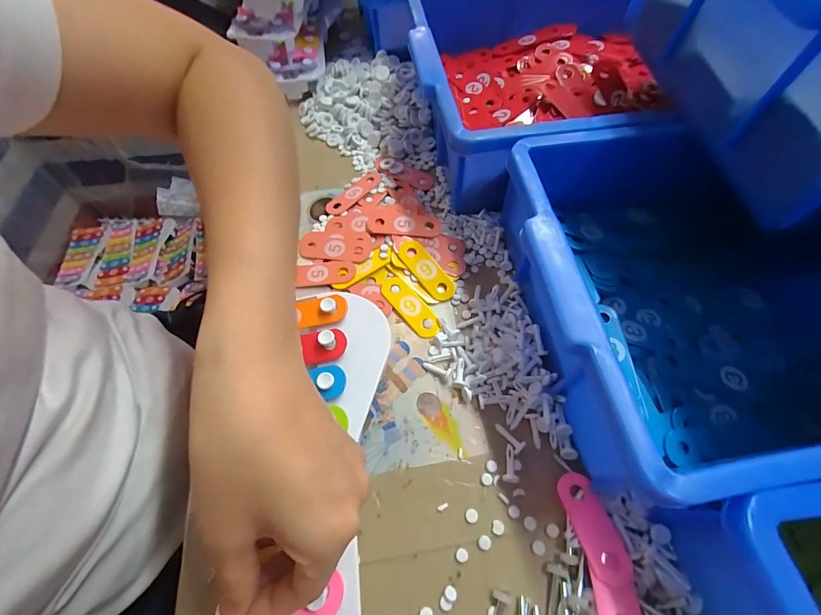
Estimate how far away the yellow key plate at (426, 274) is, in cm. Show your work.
Edge pixels: (400, 243), (450, 299)
True size ≈ 6.6 cm
Size in the image = √((450 - 400)² + (299 - 243)²) = 75 px
Focal length ≈ 360 px
Depth = focal length · true size / size in the image = 360 · 6.6 / 75 = 31.7 cm
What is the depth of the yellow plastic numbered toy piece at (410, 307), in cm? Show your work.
Edge pixels: (385, 279), (435, 335)
True size ≈ 6.4 cm
Size in the image = √((435 - 385)² + (335 - 279)²) = 75 px
Depth = focal length · true size / size in the image = 360 · 6.4 / 75 = 30.7 cm
